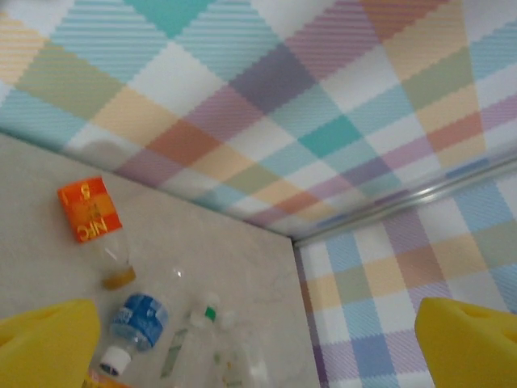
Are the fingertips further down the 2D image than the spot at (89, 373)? no
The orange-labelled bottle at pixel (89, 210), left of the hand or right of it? left
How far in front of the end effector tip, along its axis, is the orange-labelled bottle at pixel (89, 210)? 28.6 centimeters
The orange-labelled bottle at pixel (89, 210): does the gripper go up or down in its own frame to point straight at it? down
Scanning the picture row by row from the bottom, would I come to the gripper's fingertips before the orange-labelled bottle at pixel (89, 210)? yes
